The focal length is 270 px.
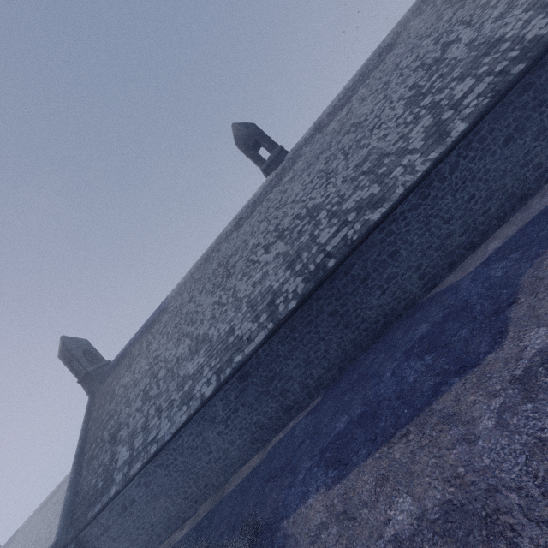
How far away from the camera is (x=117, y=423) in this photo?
47.5ft

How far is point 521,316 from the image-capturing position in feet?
16.1

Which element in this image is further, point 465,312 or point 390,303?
point 390,303

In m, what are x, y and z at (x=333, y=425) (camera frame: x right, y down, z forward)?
(1.61, 4.10, 7.43)

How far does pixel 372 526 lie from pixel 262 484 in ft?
16.8

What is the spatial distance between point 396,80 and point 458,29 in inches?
101

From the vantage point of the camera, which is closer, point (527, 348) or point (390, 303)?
point (527, 348)

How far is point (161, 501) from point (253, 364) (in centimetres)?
740

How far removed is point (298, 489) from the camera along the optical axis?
21.0 feet

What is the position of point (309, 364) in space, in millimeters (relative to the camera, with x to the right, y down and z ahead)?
(1293, 3287, 9969)

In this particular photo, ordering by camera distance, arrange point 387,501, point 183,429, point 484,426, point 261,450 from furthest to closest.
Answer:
1. point 183,429
2. point 261,450
3. point 387,501
4. point 484,426

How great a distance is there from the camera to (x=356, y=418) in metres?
6.75

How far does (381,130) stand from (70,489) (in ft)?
75.3

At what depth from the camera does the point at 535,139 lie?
324 inches

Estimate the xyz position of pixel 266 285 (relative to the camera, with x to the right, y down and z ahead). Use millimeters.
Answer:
(-304, 483, 11438)

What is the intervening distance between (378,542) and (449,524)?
1138mm

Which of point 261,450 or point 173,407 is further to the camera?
point 173,407

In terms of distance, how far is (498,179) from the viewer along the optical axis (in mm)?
8477

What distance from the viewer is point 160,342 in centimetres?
1551

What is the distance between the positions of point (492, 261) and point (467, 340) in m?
3.00

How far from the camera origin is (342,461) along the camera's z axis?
5.87 metres

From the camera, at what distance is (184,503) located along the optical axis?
11336mm

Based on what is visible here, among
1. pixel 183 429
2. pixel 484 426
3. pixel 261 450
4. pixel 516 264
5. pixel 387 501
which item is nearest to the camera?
pixel 484 426
